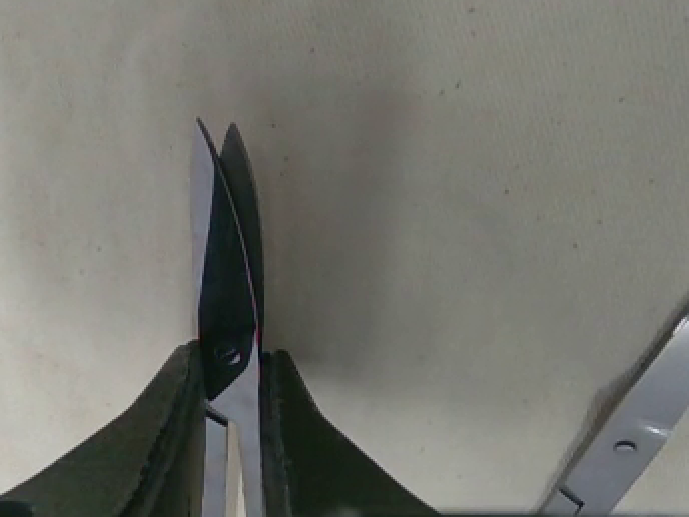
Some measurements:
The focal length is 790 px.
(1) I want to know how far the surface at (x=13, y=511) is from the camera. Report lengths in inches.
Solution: 2.8 inches
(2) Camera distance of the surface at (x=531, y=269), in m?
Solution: 0.129 metres
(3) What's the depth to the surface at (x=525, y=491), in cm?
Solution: 16.2 centimetres
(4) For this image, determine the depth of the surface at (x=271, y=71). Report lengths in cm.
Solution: 11.6 centimetres
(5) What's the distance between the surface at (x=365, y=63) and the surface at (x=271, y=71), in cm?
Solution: 1.4 centimetres
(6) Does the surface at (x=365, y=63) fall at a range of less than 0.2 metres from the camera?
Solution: yes
